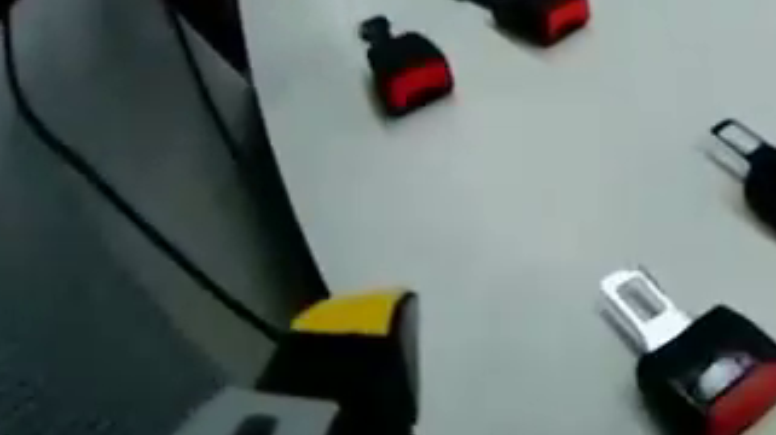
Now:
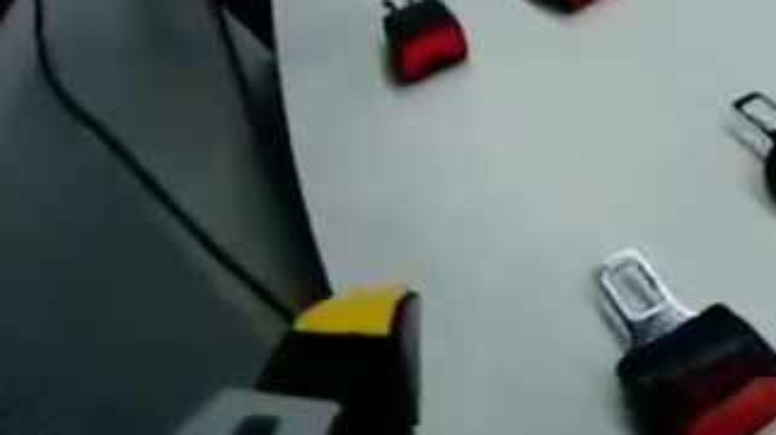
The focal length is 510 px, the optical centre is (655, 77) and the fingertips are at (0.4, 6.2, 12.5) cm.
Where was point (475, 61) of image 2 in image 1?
[460, 94]
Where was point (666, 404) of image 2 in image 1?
[682, 398]
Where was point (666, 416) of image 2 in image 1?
[681, 410]
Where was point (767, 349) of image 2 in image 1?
[769, 341]
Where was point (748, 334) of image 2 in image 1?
[750, 330]
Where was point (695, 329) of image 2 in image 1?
[701, 329]
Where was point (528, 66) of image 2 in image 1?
[511, 98]
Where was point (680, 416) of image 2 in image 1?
[695, 407]
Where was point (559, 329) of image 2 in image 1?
[570, 341]
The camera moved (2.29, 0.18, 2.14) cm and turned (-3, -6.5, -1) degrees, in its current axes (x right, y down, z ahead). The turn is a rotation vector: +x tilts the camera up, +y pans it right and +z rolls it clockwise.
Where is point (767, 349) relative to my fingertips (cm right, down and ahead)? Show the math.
Match in image 1: (769, 341)
Lens distortion: large, but it mostly cancels out here
Without the rotation = (769, 341) rotated by (3, 6.5, 1) degrees = (823, 318)
Disparity in x = 823 - 767 = 56 px
Pixels from centre = 823 - 655 = 168 px
Depth = (focal length · move right - pixels from centre · move ahead) / disparity = (510 · 2.29 - 168 · 2.14) / 56 = (1167.9 - 359.52) / 56 = 808.38 / 56 = 14.4 cm
Right of the camera ≈ 3.6 cm
Down from the camera ≈ 8.7 cm
Offset = (right, down, depth) - fingertips = (3.6, 8.7, 14.4) - (0.4, 6.2, 12.5) = (3.2, 2.5, 1.9) cm
Between the fingers? no
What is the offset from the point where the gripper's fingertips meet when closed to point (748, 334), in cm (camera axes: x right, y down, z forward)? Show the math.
Match in image 1: (750, 330)
Lens distortion: large, but it mostly cancels out here
Without the rotation = (750, 330) rotated by (3, 6.5, 1) degrees = (804, 306)
Disparity in x = 804 - 748 = 56 px
Pixels from centre = 804 - 655 = 149 px
Depth = (focal length · move right - pixels from centre · move ahead) / disparity = (510 · 2.29 - 149 · 2.14) / 56 = (1167.9 - 318.86) / 56 = 849.04 / 56 = 15.2 cm
Right of the camera ≈ 3.1 cm
Down from the camera ≈ 8.6 cm
Offset = (right, down, depth) - fingertips = (3.1, 8.6, 15.2) - (0.4, 6.2, 12.5) = (2.7, 2.4, 2.7) cm
Between the fingers? no
